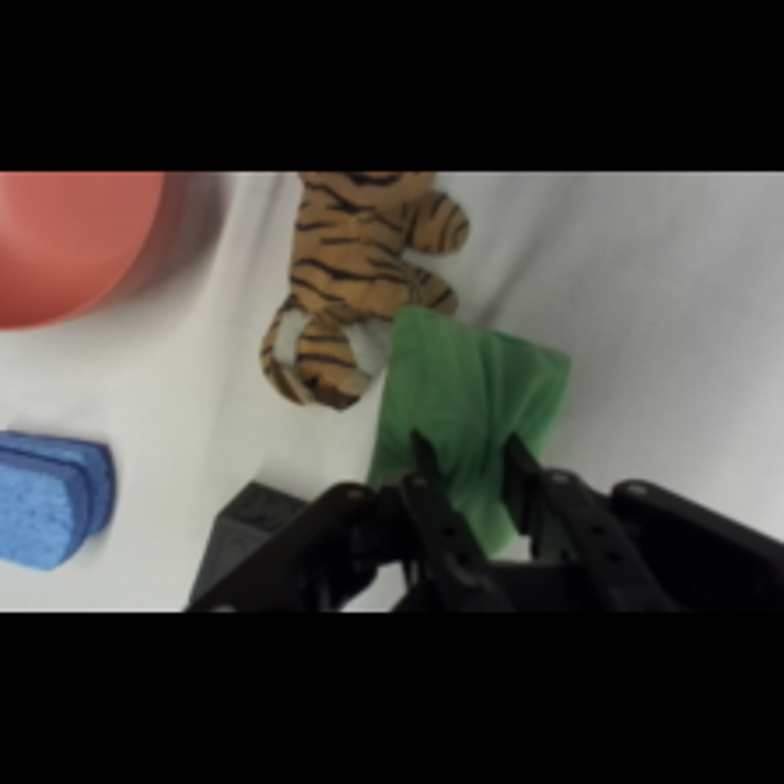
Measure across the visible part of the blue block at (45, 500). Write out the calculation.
Physical size ~ 6.4 cm
Opposite edges: (45, 460), (45, 568)
Apparent size = 568 - 460 = 108 px
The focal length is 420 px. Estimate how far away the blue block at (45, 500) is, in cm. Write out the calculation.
Depth = focal length * physical size / apparent size = 420 * 6.4 / 108 = 24.9 cm
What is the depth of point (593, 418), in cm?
25.5
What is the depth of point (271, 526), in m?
0.237
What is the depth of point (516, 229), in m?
0.241
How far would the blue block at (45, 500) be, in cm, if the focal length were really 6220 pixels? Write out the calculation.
Depth = focal length * physical size / apparent size = 6220 * 6.4 / 108 = 368.6 cm
